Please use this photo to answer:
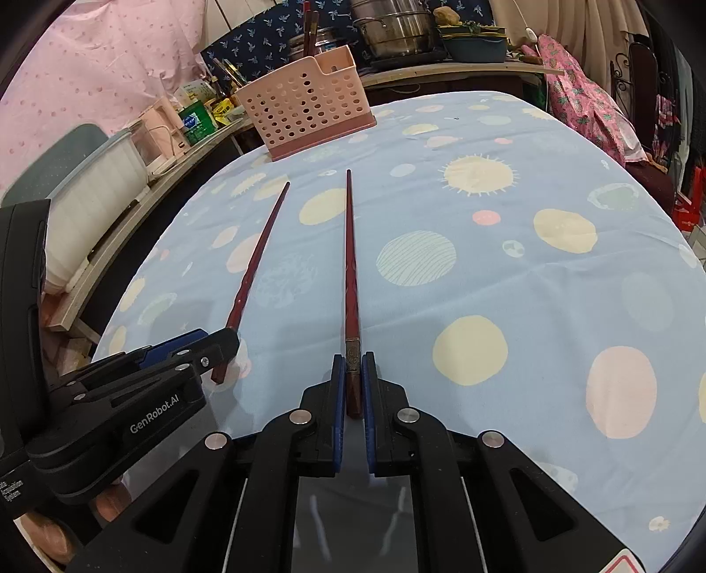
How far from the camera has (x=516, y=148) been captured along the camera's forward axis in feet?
0.682

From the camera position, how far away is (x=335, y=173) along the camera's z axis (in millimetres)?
276

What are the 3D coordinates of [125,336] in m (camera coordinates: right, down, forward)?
(-0.275, 0.049, 0.240)

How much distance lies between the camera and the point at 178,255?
30.2 centimetres

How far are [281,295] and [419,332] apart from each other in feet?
0.319

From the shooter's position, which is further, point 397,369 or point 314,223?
point 314,223

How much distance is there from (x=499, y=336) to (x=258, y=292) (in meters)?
0.160

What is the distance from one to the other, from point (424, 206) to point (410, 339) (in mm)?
108

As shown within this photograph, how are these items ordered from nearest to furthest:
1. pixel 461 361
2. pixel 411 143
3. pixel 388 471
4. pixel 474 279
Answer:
pixel 388 471, pixel 461 361, pixel 474 279, pixel 411 143

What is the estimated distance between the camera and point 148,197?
42.9 centimetres

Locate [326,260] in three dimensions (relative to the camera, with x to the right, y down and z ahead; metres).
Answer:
(-0.020, -0.025, 0.189)

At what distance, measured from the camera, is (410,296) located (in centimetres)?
14.7

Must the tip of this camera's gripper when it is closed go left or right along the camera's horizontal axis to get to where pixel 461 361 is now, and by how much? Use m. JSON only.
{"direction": "right", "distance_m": 0.047}

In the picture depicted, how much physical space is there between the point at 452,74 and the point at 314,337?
2.926 ft

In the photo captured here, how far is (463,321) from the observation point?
126 mm

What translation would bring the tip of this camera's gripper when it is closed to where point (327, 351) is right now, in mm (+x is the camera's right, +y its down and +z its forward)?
(-15, -7, 13)

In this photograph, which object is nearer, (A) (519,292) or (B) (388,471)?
(B) (388,471)

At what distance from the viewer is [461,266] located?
0.147 m

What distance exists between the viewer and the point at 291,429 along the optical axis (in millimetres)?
71

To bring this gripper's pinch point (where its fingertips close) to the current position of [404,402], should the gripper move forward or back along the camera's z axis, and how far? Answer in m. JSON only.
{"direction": "back", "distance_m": 0.041}

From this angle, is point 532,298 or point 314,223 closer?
point 532,298

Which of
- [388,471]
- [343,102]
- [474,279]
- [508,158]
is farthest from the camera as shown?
[343,102]

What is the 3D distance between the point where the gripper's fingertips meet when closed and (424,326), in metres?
0.040

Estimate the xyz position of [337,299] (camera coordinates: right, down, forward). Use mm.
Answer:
(-10, 2, 163)

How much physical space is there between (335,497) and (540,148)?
324mm

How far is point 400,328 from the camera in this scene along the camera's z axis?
13.7cm

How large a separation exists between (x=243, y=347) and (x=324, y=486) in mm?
101
